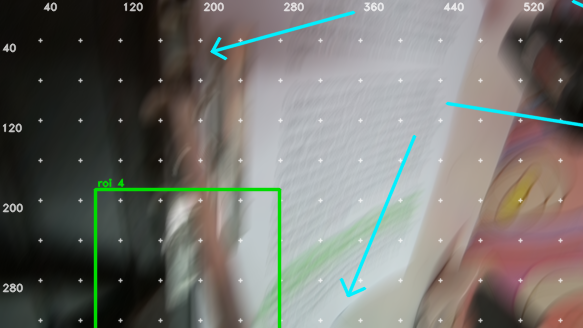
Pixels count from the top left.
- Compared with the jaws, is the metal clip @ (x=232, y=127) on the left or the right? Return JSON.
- {"estimate": "left"}
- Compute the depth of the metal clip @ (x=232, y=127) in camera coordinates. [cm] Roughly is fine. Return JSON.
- {"estimate_cm": 10}
